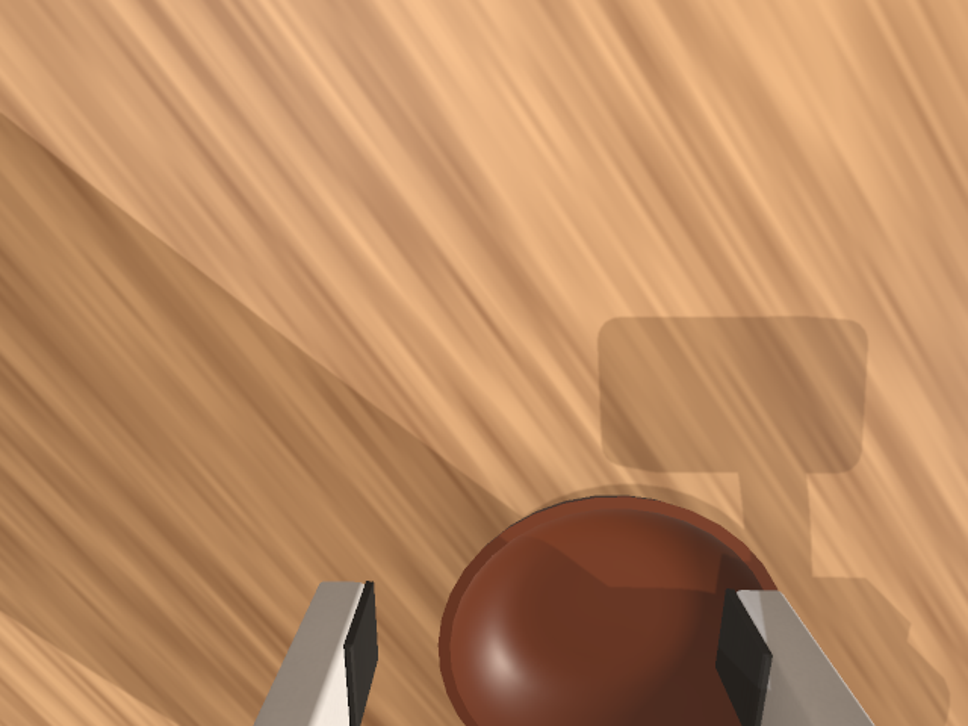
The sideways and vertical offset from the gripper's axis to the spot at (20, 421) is 14.1 centimeters left and 2.5 centimeters up.
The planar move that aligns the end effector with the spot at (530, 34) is 0.4 centimeters left and 11.9 centimeters up.
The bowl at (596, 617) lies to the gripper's right.
